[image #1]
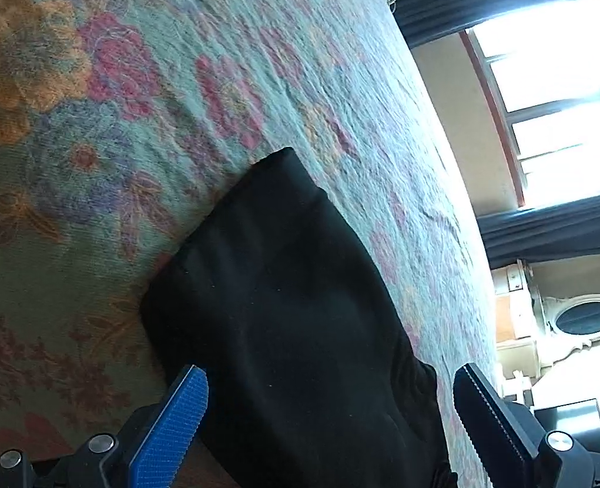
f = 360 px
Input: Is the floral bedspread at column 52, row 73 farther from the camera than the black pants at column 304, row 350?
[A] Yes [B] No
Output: [B] No
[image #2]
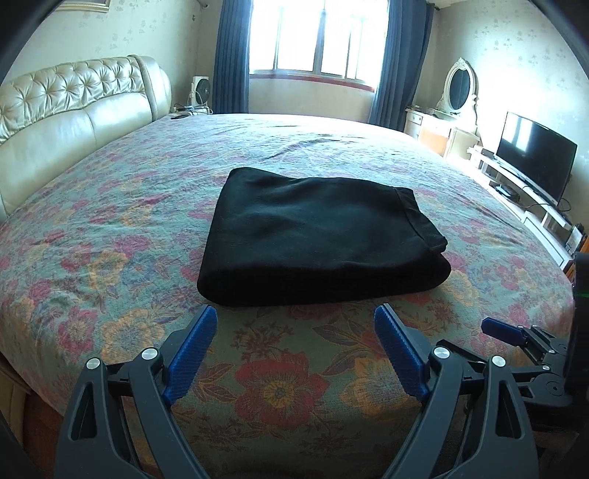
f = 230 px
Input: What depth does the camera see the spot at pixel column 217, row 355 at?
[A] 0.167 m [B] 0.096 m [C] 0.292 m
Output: [A] 0.167 m
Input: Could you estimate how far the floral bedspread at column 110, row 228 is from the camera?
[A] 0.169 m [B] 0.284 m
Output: [B] 0.284 m
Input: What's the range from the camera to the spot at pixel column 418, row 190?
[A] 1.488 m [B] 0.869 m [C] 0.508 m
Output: [C] 0.508 m
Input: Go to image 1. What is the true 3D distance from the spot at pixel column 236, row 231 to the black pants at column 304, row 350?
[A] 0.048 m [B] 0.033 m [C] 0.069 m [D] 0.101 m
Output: [C] 0.069 m
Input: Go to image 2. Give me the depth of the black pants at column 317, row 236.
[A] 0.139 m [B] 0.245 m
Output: [B] 0.245 m
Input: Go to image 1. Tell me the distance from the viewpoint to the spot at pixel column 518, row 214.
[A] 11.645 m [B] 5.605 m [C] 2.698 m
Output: [C] 2.698 m
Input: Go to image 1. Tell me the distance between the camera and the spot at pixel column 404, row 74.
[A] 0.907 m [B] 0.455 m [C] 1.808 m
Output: [A] 0.907 m
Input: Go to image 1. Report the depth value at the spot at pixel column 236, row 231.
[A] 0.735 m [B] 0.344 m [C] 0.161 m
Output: [C] 0.161 m
